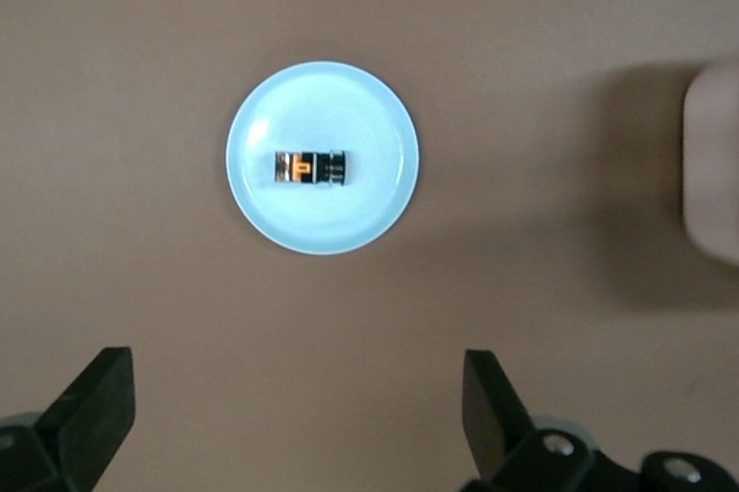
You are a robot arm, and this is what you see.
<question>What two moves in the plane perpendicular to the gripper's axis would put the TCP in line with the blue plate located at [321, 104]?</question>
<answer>3 mm to the left / 90 mm up.</answer>
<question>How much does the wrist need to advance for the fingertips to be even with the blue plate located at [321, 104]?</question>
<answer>396 mm.</answer>
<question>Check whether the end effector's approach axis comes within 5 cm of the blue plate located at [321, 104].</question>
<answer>No.</answer>
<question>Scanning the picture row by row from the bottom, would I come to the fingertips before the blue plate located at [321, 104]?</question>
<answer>Yes.</answer>
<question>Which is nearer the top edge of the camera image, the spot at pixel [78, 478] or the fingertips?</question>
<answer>The fingertips.</answer>
